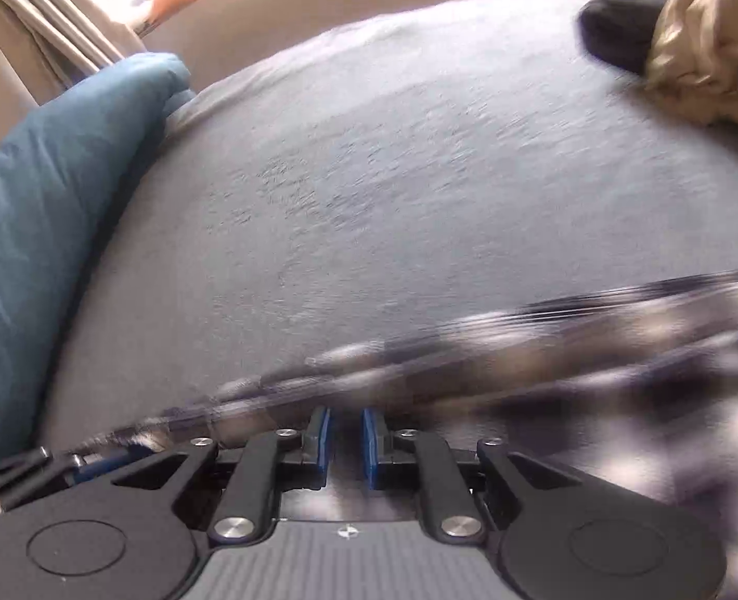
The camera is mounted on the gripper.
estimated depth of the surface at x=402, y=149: 232 millimeters
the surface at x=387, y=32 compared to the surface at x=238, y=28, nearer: the surface at x=387, y=32
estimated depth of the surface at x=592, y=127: 193 millimeters
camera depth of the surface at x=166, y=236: 278 millimeters
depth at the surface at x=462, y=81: 255 millimeters
